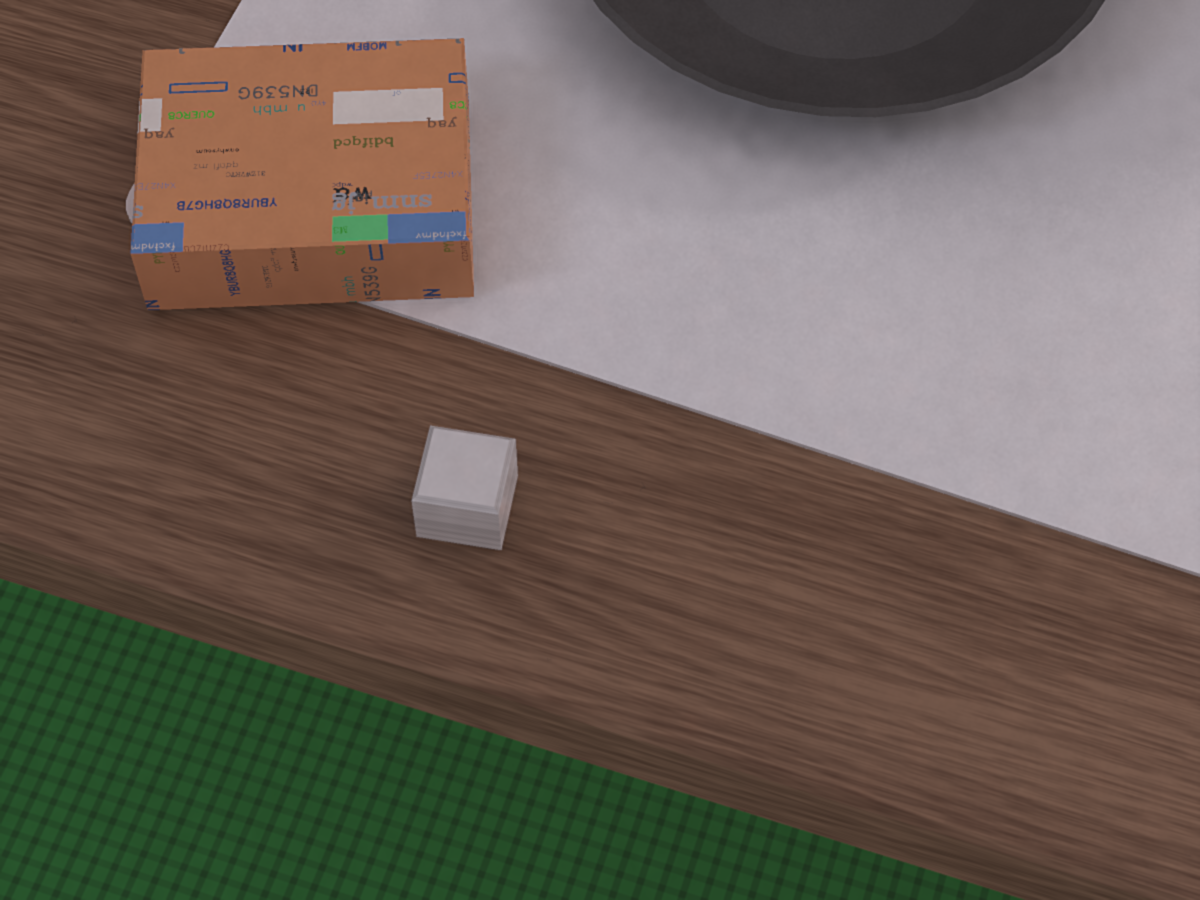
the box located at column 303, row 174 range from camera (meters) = 0.606
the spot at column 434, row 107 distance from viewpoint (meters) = 0.617
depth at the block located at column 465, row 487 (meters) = 0.570
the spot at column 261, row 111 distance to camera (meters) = 0.616
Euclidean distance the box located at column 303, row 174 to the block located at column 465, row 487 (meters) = 0.098
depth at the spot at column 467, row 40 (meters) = 0.664
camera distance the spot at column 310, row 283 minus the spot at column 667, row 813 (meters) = -0.813
